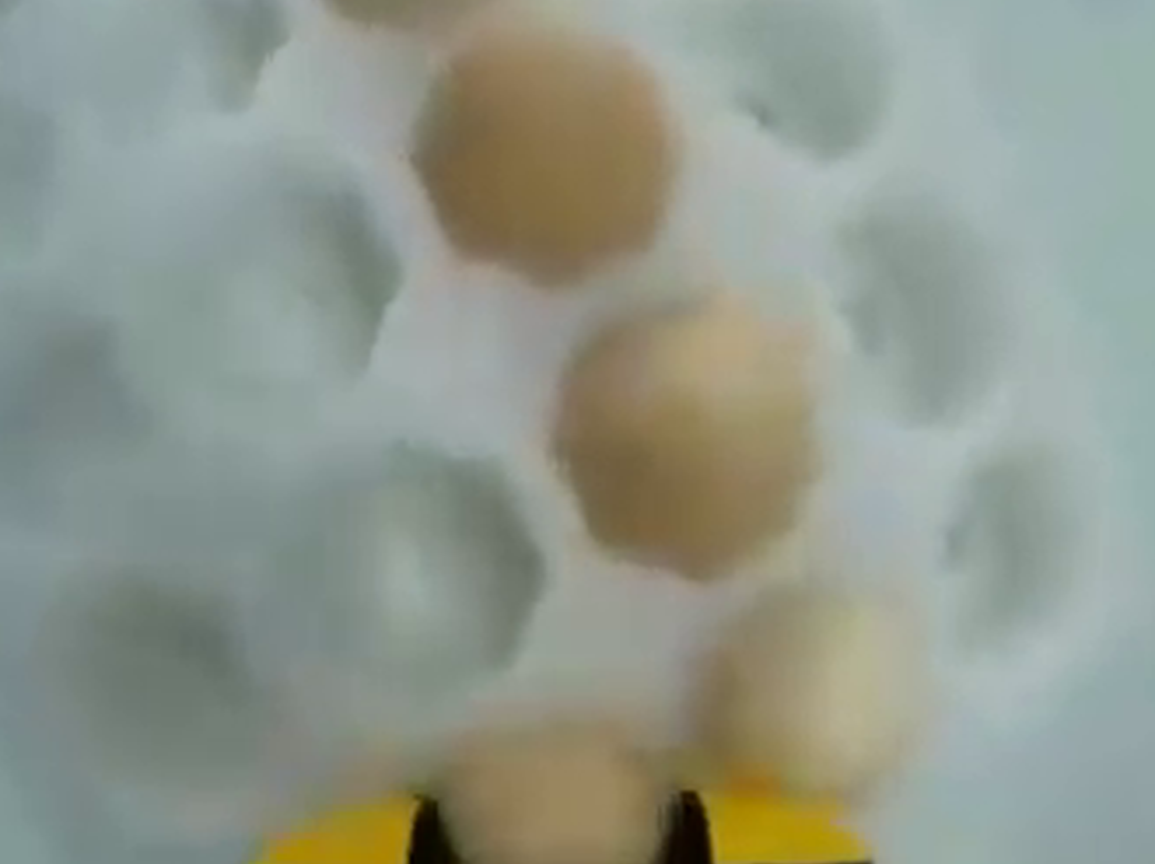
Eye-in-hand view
Is the pixel column number of the white egg tray at pixel (257, 529) higher than that of the image's centre column?

no

Laying a cloth over one half of the frame, right or left, which half leaves the part of the white egg tray at pixel (257, 529) covered?

left

